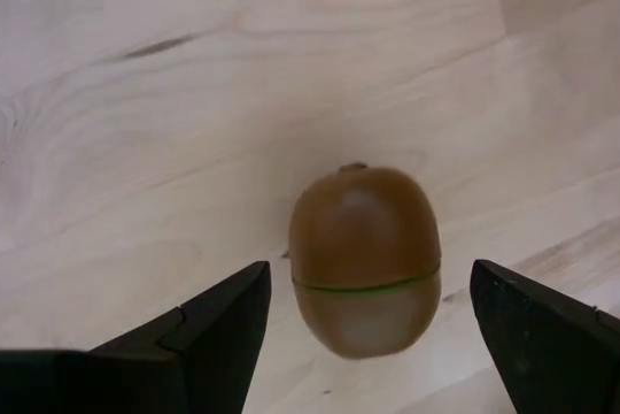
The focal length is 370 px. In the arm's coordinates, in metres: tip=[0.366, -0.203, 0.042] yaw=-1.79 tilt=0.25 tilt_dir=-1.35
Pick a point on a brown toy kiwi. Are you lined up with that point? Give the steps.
Brown toy kiwi: pixel (364, 270)
Spot straight below the gripper: (361, 275)
Error right in the picture: about 0.001 m
Error up in the picture: about 0.002 m
Picture right, in the arm's axes = (cos(yaw), sin(yaw)) = (cos(-1.79), sin(-1.79)) = (-0.217, -0.976)
Picture up, in the arm's axes = (-sin(yaw), cos(yaw)) = (0.976, -0.217)
Move = error right * picture right + error up * picture up = 0.001 * (-0.217, -0.976) + 0.002 * (0.976, -0.217) = (0.002, -0.001) m
New position = tip + move = (0.366, -0.203) + (0.002, -0.001) = (0.368, -0.204) m
Length of the move = sqrt(0.002^2 + (-0.001)^2) = 0.002 m
Lined up (within 0.02 m)? 0.002 < 0.02, so yes
